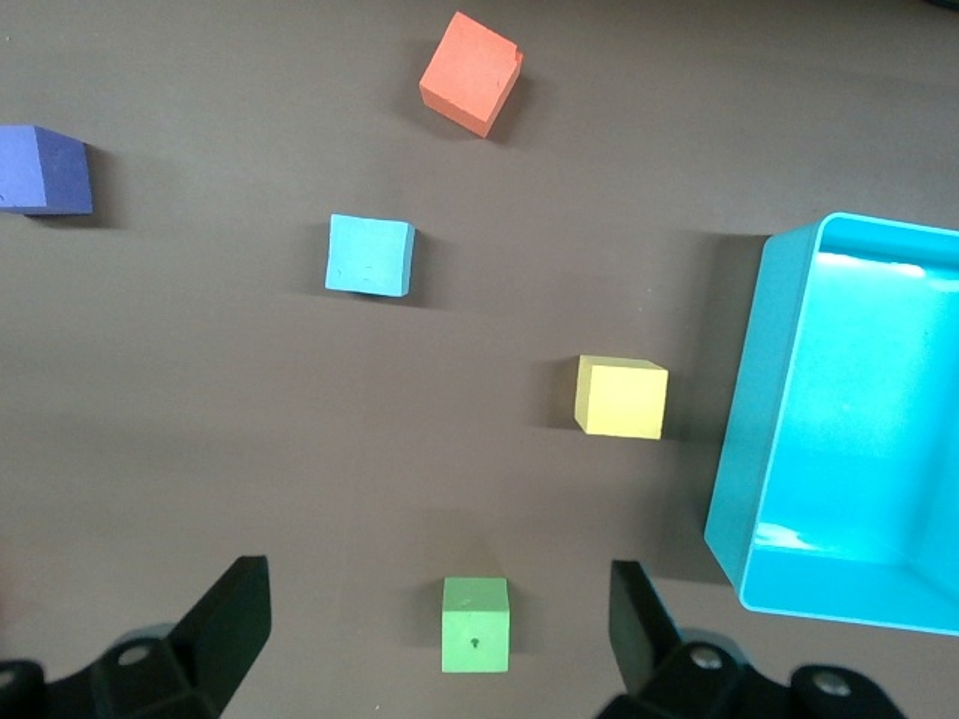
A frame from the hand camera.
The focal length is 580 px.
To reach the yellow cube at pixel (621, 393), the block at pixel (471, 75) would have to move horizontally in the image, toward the right.
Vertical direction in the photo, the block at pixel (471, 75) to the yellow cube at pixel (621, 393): down.
